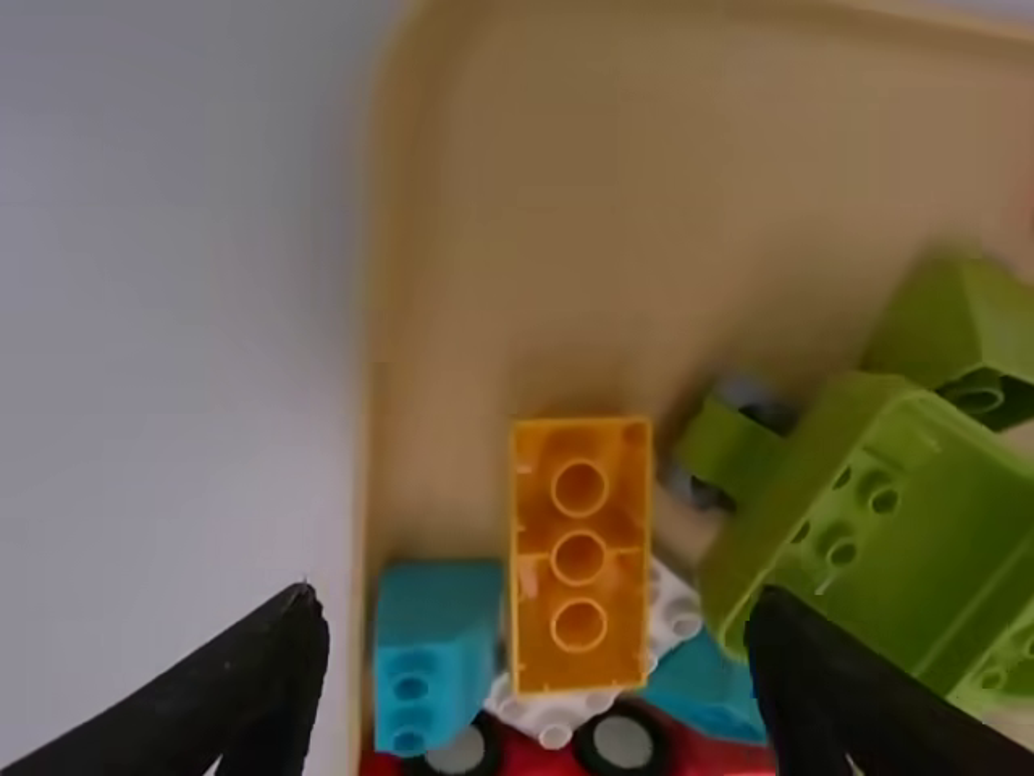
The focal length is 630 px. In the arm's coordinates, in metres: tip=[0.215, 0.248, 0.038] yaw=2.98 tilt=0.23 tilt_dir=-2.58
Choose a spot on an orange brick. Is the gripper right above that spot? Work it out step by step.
Orange brick: pixel (579, 485)
Spot straight below the gripper: (486, 450)
Error right in the picture ≈ 0.020 m
Error up in the picture ≈ -0.004 m
Picture right, in the arm's axes = (cos(yaw), sin(yaw)) = (cos(2.98), sin(2.98)) = (-0.987, 0.161)
Picture up, in the arm's axes = (-sin(yaw), cos(yaw)) = (-0.161, -0.987)
Move = error right * picture right + error up * picture up = 0.020 * (-0.987, 0.161) + (-0.004) * (-0.161, -0.987) = (-0.019, 0.007) m
New position = tip + move = (0.215, 0.248) + (-0.019, 0.007) = (0.196, 0.255) m
Length of the move = sqrt((-0.019)^2 + 0.007^2) = 0.02025 m
Lined up (within 0.02 m)? 0.02025 >= 0.02, so no
